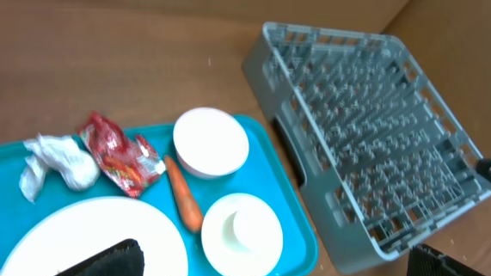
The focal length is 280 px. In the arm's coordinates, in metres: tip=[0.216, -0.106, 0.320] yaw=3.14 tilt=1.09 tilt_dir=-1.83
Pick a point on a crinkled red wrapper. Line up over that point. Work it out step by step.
Crinkled red wrapper: pixel (126, 158)
Where the gripper would land: below the image
Error right in the image ≈ -0.086 m
Error up in the image ≈ 0.186 m
Image right, in the arm's axes = (cos(yaw), sin(yaw)) = (cos(3.14), sin(3.14)) = (-1.000, 0.002)
Image up, in the arm's axes = (-sin(yaw), cos(yaw)) = (-0.002, -1.000)
Move = error right × image right + error up × image up = -0.086 × (-1.000, 0.002) + 0.186 × (-0.002, -1.000) = (0.086, -0.186) m
Goal = tip + move = (0.216, -0.106) + (0.086, -0.186) = (0.302, -0.292) m
Length of the move = √(0.086² + (-0.186)²) = 0.205 m
Lined up to begin with (within 0.02 m)? 0.205 ≥ 0.02, so no
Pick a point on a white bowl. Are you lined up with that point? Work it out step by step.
White bowl: pixel (211, 140)
Where the gripper would land: below the image
Error right in the image ≈ 0.026 m
Error up in the image ≈ 0.250 m
Image right, in the arm's axes = (cos(yaw), sin(yaw)) = (cos(3.14), sin(3.14)) = (-1.000, 0.002)
Image up, in the arm's axes = (-sin(yaw), cos(yaw)) = (-0.002, -1.000)
Move = error right × image right + error up × image up = 0.026 × (-1.000, 0.002) + 0.250 × (-0.002, -1.000) = (-0.026, -0.250) m
Goal = tip + move = (0.216, -0.106) + (-0.026, -0.250) = (0.190, -0.356) m
Length of the move = √((-0.026)² + (-0.250)²) = 0.251 m
Lined up (within 0.02 m)? 0.251 ≥ 0.02, so no
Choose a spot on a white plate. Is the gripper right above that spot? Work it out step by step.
White plate: pixel (243, 240)
Where the gripper would land: below the image
Error right in the image ≈ 0.074 m
Error up in the image ≈ 0.074 m
Image right, in the arm's axes = (cos(yaw), sin(yaw)) = (cos(3.14), sin(3.14)) = (-1.000, 0.002)
Image up, in the arm's axes = (-sin(yaw), cos(yaw)) = (-0.002, -1.000)
Move = error right × image right + error up × image up = 0.074 × (-1.000, 0.002) + 0.074 × (-0.002, -1.000) = (-0.074, -0.074) m
Goal = tip + move = (0.216, -0.106) + (-0.074, -0.074) = (0.142, -0.180) m
Length of the move = √((-0.074)² + (-0.074)²) = 0.105 m
Lined up (within 0.02 m)? 0.105 ≥ 0.02, so no
